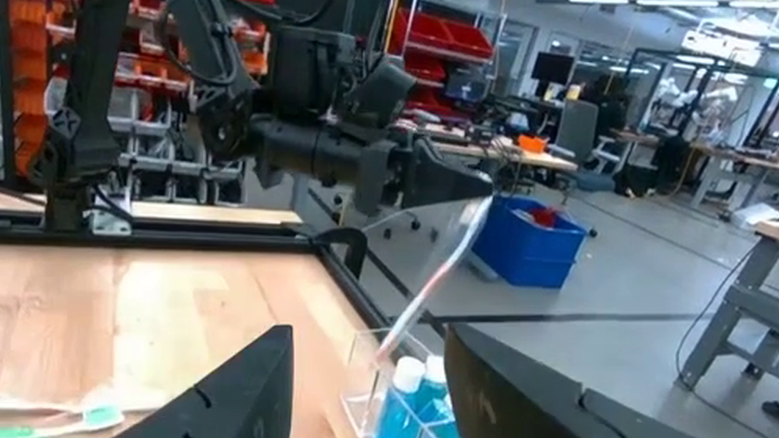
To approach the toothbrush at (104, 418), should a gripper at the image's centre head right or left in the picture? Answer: left
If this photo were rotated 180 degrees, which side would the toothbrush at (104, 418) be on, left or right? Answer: right
